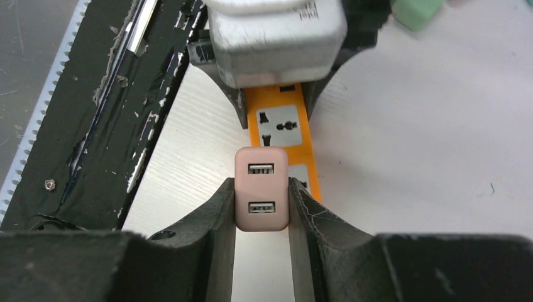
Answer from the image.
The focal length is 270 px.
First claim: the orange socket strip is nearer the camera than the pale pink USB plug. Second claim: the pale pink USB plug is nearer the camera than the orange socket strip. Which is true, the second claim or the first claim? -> the second claim
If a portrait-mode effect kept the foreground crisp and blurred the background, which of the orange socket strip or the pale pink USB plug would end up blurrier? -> the orange socket strip
